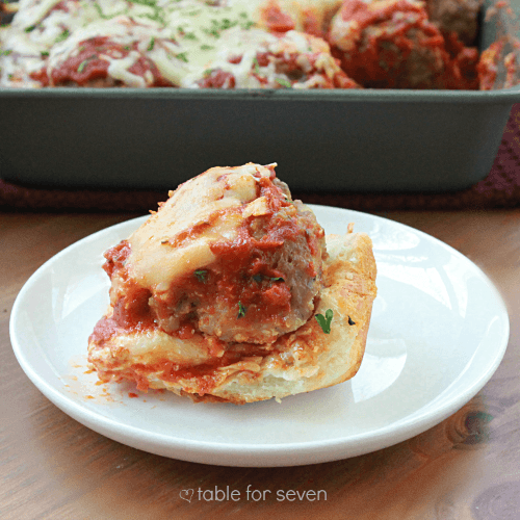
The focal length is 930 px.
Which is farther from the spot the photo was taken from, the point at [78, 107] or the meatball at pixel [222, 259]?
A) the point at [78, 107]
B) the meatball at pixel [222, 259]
A
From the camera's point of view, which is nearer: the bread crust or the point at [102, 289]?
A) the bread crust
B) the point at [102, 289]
A
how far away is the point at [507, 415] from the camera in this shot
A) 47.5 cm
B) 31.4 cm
B
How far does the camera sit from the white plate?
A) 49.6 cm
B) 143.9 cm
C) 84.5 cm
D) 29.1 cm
D
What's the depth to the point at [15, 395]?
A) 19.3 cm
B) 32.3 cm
B
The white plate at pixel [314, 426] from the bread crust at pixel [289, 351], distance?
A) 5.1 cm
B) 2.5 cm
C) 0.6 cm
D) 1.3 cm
B
